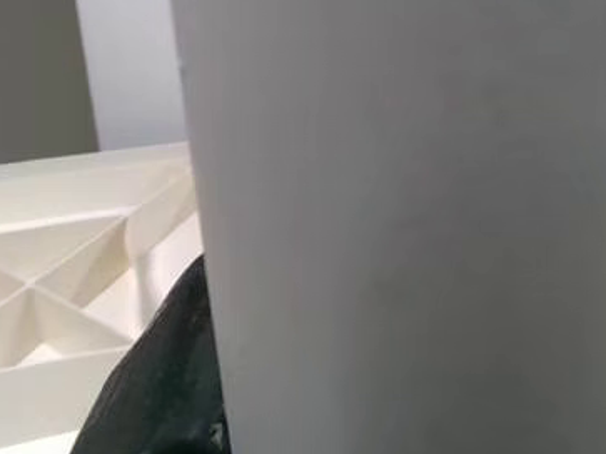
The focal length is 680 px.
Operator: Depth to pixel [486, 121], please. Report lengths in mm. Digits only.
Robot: 50
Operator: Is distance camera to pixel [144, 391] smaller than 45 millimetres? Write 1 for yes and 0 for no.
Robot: 0
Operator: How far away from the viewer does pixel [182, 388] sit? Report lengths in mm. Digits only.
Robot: 65
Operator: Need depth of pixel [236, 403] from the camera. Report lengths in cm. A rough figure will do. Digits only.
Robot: 6
